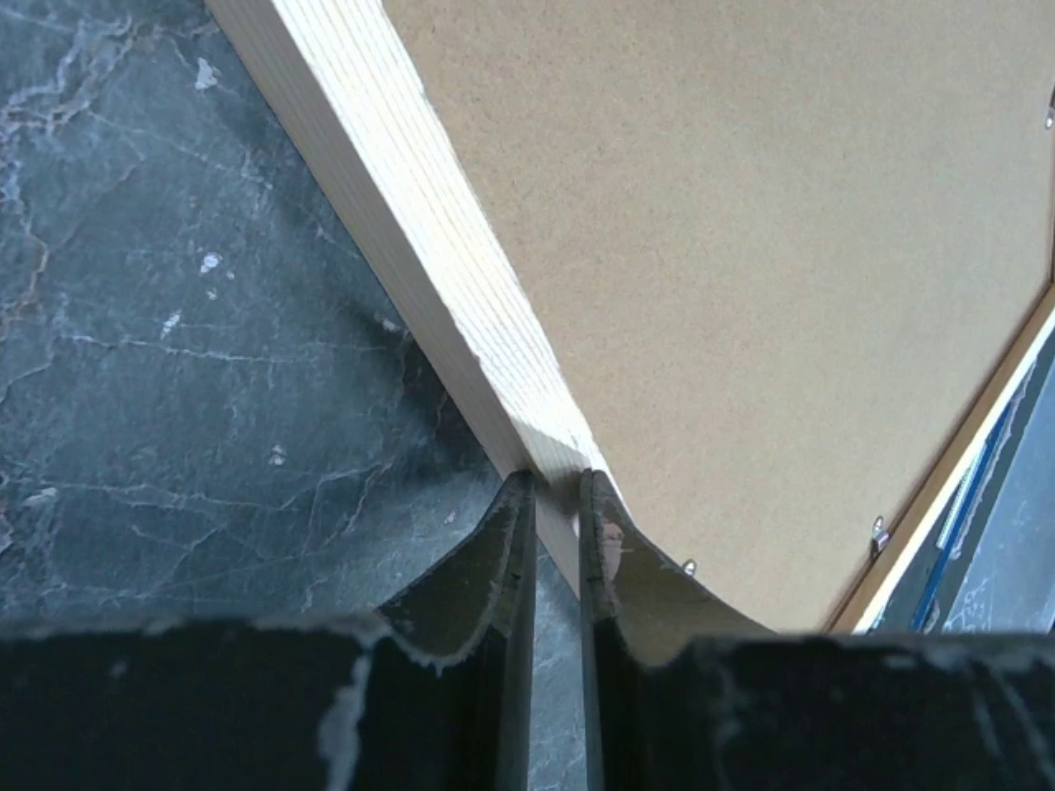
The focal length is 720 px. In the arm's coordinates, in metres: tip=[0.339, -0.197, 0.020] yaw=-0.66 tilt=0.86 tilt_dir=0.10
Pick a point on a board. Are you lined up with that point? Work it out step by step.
Board: pixel (711, 215)
Going straight down, the gripper lands at: (521, 469)
Gap right in the picture ≈ 0.057 m
Gap up in the picture ≈ 0.052 m
Picture right, in the arm's axes = (cos(yaw), sin(yaw)) = (cos(-0.66), sin(-0.66)) = (0.790, -0.613)
Picture up, in the arm's axes = (-sin(yaw), cos(yaw)) = (0.613, 0.790)
Move = gap right · picture right + gap up · picture up = 0.057 · (0.790, -0.613) + 0.052 · (0.613, 0.790) = (0.077, 0.006) m
Target = tip + move = (0.339, -0.197) + (0.077, 0.006) = (0.416, -0.191) m
Distance to move = √(0.077² + 0.006²) = 0.077 m
Lined up (within 0.02 m)? 0.077 ≥ 0.02, so no
